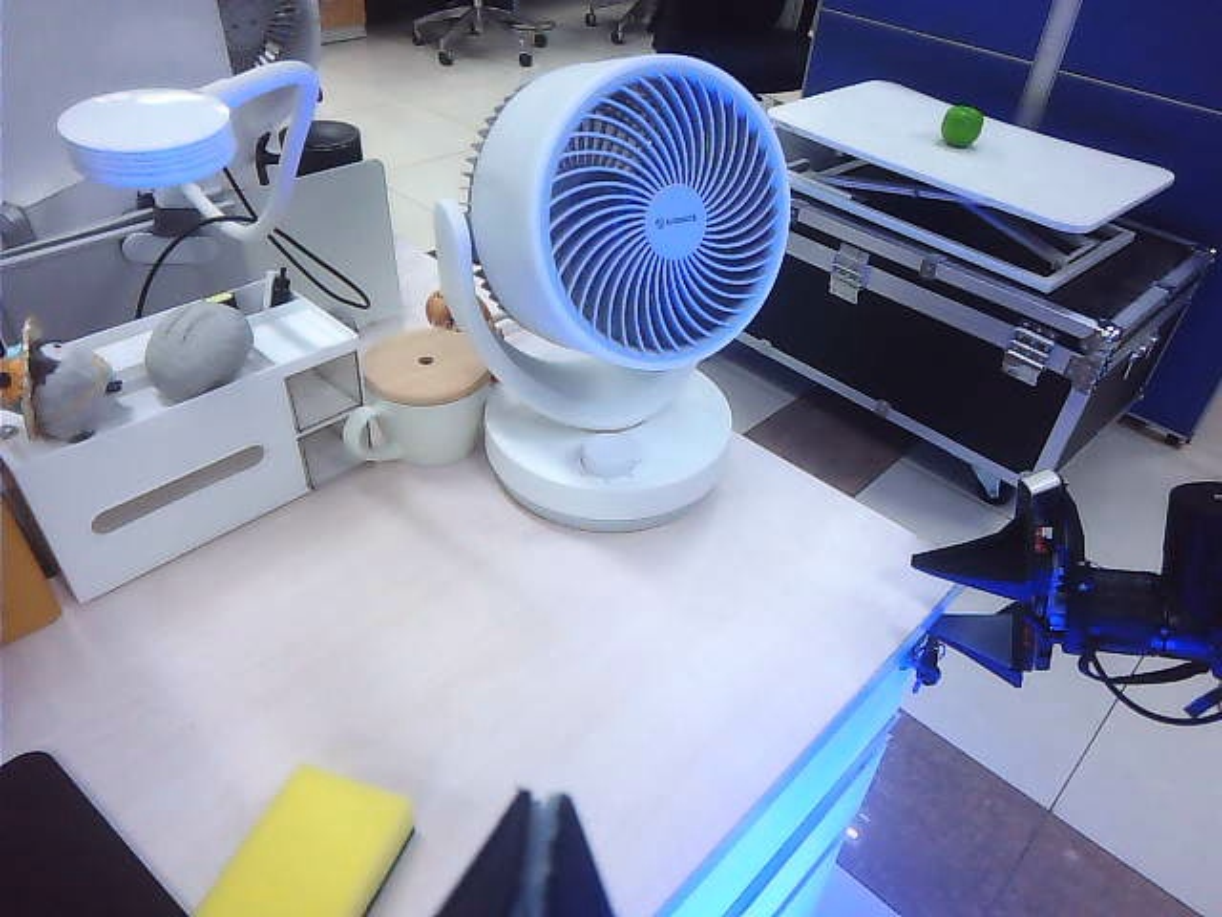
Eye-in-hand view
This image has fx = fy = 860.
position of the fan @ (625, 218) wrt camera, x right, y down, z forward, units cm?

(-0.1, -15.2, 54.3)

